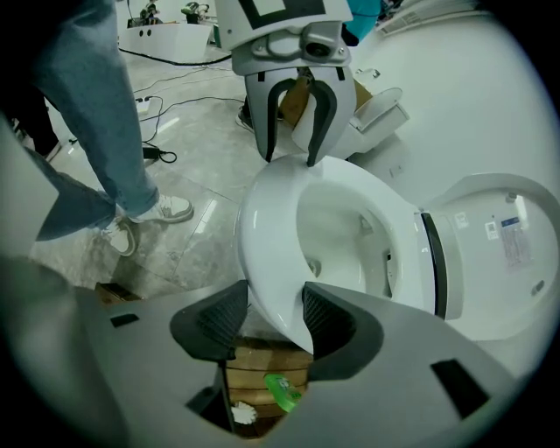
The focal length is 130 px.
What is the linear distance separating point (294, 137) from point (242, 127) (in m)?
0.424

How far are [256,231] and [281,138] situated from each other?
1.053m

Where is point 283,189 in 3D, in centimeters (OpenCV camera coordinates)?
(0.4, -2.8, 12.5)

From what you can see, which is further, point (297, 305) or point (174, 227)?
point (174, 227)

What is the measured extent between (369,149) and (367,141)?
0.085m

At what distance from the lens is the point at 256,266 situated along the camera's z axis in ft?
0.328

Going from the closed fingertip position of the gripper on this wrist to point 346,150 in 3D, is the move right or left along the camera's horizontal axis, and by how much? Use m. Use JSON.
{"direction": "right", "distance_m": 0.514}

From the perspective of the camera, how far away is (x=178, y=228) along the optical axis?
0.437 metres

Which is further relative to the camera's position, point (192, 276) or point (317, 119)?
point (192, 276)

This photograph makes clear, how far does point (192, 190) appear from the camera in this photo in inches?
20.56

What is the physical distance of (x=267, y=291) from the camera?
0.097 meters

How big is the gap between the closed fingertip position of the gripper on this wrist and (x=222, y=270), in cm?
42.9

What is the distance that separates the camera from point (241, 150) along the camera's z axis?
72.6 cm

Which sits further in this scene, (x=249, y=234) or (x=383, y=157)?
(x=383, y=157)

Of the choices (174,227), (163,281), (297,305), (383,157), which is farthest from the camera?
(383,157)

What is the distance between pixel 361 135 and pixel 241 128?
2.729ft

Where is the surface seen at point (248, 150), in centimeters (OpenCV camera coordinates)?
(-19.0, -40.7, 74.1)

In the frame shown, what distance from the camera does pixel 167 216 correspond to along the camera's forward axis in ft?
1.317

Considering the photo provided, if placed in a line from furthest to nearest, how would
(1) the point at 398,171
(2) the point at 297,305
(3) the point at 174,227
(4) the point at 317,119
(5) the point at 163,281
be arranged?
1. (1) the point at 398,171
2. (3) the point at 174,227
3. (5) the point at 163,281
4. (4) the point at 317,119
5. (2) the point at 297,305

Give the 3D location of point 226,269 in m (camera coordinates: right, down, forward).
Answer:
(-0.201, 0.191, 0.462)

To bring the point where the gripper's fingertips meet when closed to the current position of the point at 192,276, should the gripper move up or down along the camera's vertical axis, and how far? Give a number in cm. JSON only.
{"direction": "down", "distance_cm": 15.5}

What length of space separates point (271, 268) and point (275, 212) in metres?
0.047

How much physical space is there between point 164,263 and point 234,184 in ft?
1.497

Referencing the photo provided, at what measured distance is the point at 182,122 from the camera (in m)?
0.630

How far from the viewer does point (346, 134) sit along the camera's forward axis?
0.780m

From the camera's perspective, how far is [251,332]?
41.7 cm

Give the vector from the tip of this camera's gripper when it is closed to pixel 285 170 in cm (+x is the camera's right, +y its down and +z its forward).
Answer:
(1.3, -10.4, 2.8)
